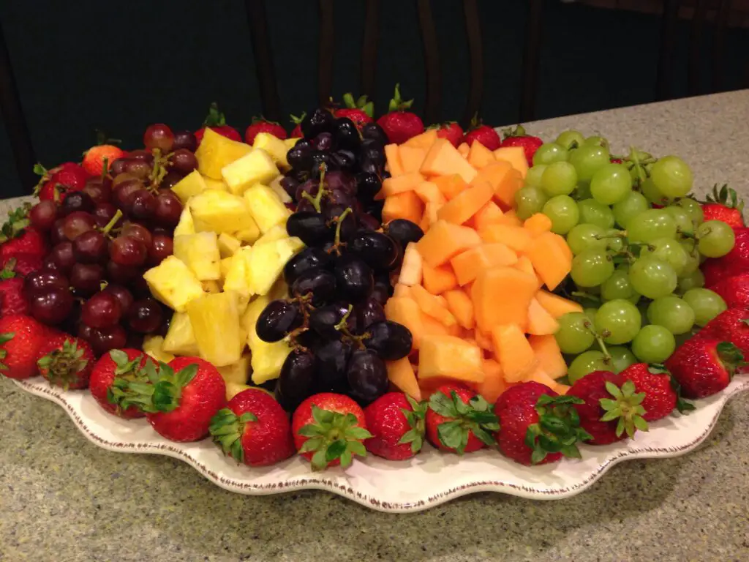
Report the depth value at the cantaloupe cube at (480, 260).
0.520 m
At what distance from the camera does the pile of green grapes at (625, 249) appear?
0.541 m
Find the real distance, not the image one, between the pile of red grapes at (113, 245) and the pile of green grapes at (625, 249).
0.293 m
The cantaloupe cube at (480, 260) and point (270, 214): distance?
0.131 m
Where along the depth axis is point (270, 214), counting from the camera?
0.560 m
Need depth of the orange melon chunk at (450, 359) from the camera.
0.495 m
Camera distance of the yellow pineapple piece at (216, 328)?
0.504 m
